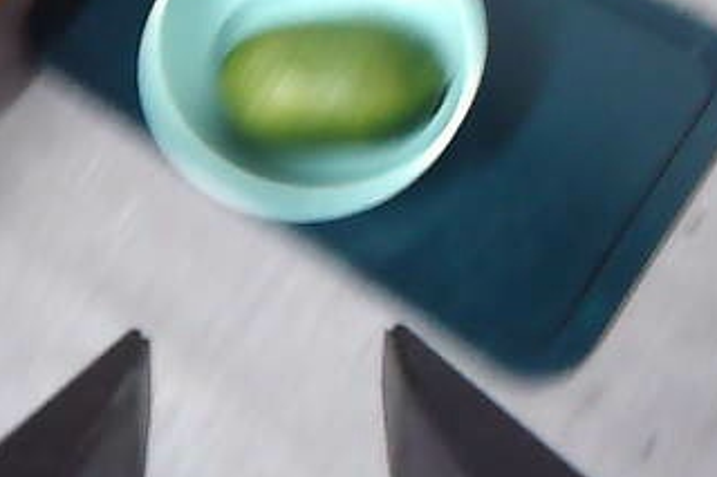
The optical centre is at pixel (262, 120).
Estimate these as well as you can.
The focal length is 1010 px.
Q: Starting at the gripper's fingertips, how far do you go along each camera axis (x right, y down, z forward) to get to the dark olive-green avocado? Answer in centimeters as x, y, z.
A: [1.7, -4.3, 23.5]
